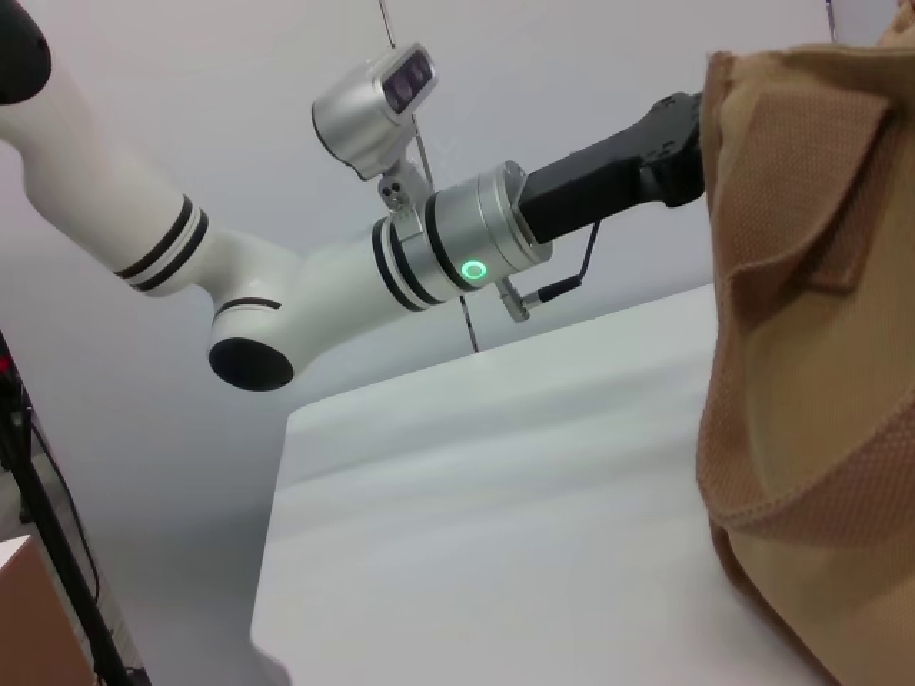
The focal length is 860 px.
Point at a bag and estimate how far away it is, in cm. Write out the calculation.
Position in the image: (808, 127)
Endpoints: (806, 47), (806, 656)
Span in the image = 656 - 47 = 609 px
Real span ≈ 23.6 cm
Depth = focal length × real span / span in the image = 860 × 23.6 / 609 = 33.3 cm
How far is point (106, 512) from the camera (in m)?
0.849
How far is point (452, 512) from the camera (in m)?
0.539
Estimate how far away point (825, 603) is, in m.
0.315
